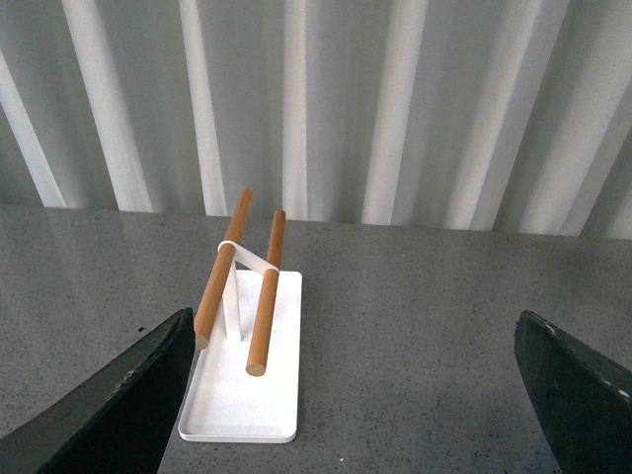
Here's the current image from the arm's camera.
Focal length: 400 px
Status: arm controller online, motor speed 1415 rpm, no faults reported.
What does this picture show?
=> Two brown rods rest at a slant on a white stand with a flat base, on a dark grey surface in front of a pale grey pleated backdrop, with dark gripper fingers at the left and right edges.
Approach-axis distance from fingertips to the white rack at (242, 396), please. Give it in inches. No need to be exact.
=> 7 inches
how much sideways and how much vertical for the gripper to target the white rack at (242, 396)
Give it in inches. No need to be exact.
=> left by 3 inches; down by 10 inches
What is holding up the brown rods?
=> A white stand with a flat base
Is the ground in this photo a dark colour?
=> Yes, the ground is dark grey.
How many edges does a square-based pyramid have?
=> Eight edges
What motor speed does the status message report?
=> The reported motor speed is 1415 rpm.
